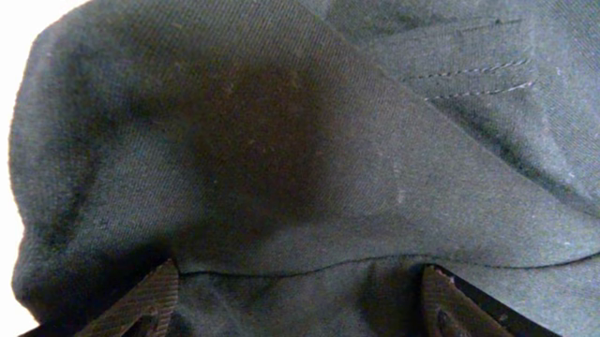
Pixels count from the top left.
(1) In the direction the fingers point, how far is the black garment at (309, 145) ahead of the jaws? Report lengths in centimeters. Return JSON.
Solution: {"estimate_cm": 0.8}
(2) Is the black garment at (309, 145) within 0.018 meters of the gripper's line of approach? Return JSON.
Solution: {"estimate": false}
